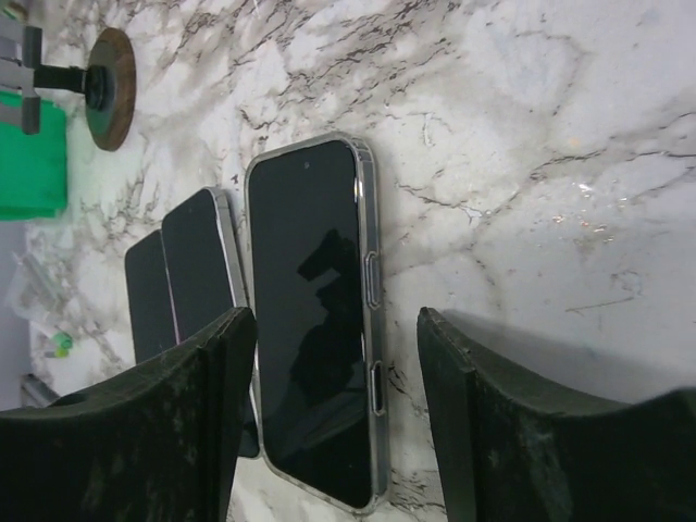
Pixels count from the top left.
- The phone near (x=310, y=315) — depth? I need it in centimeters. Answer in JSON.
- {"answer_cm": 18.0}
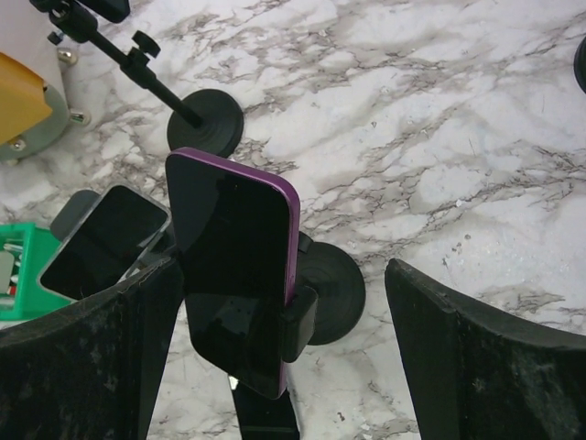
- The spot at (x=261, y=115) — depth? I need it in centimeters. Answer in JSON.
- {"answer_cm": 47.4}
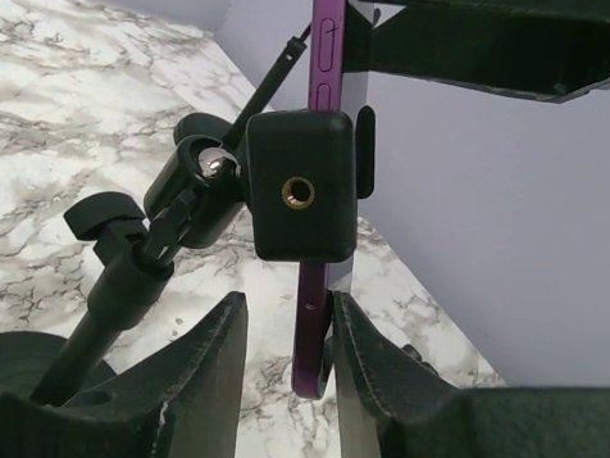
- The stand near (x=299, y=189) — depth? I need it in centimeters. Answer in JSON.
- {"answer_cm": 12.0}
